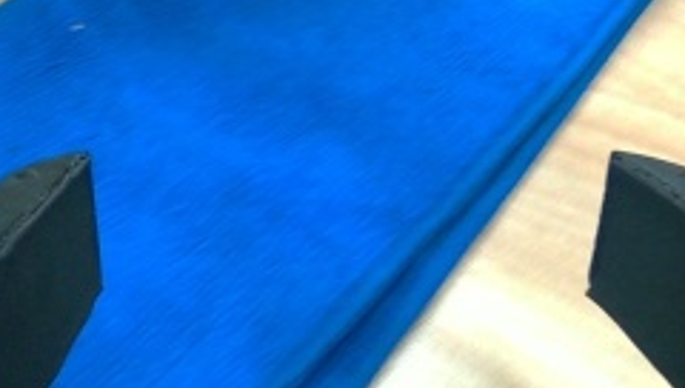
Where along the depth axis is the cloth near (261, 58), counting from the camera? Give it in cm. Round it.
Maybe 18 cm.
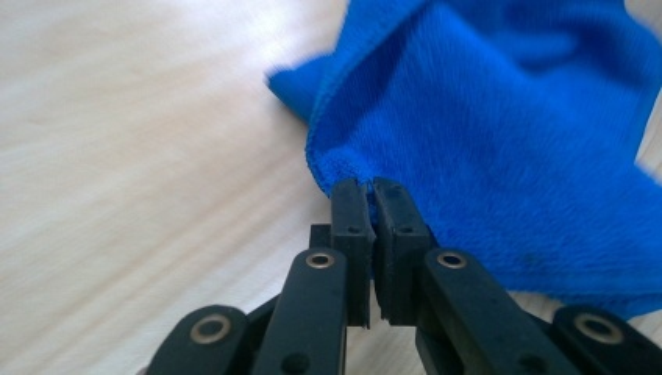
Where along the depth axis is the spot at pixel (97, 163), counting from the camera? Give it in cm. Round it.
Maybe 15 cm.
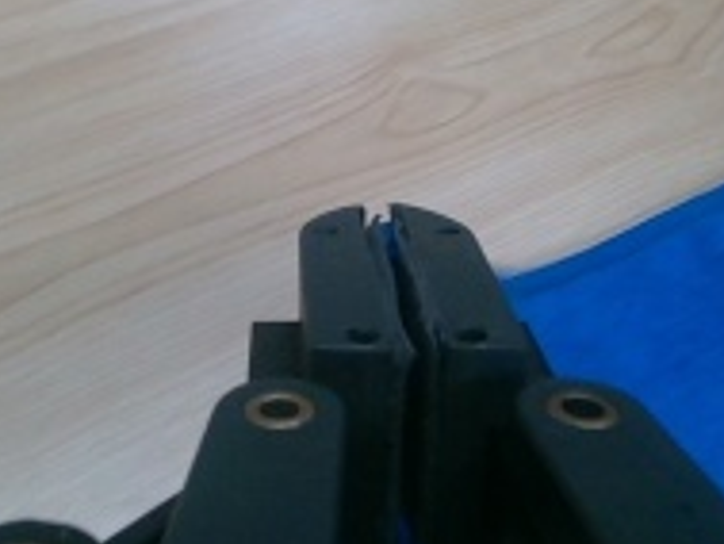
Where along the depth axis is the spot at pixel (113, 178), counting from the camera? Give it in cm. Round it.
Maybe 18 cm.
